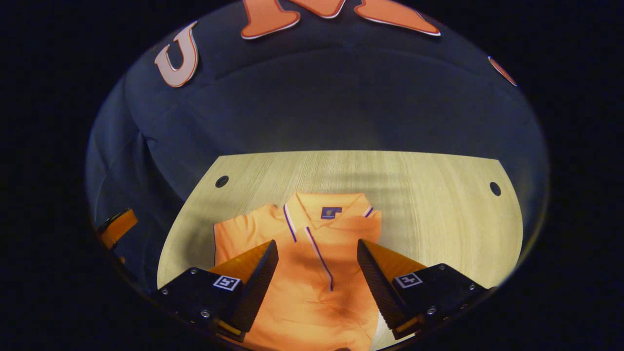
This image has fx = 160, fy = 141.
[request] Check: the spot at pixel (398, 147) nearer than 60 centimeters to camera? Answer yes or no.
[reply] Yes
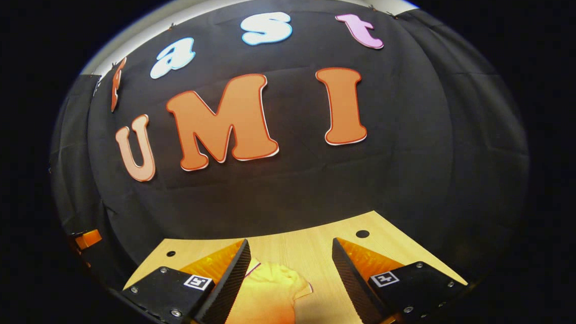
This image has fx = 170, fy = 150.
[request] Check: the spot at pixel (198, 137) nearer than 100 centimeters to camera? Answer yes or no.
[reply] Yes
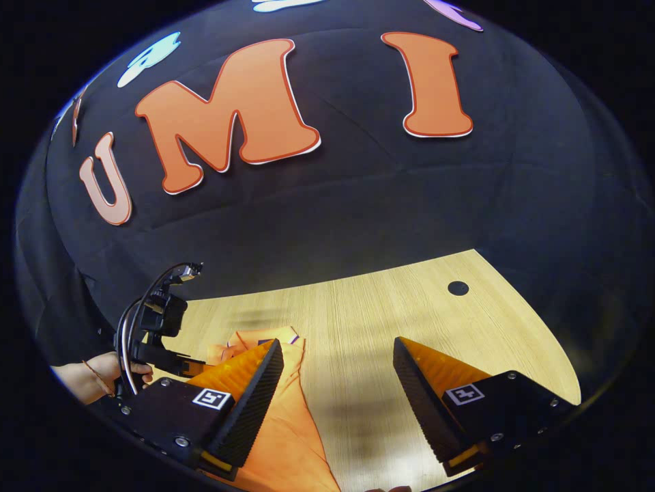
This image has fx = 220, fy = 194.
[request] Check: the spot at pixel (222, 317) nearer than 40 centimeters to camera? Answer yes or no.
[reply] No
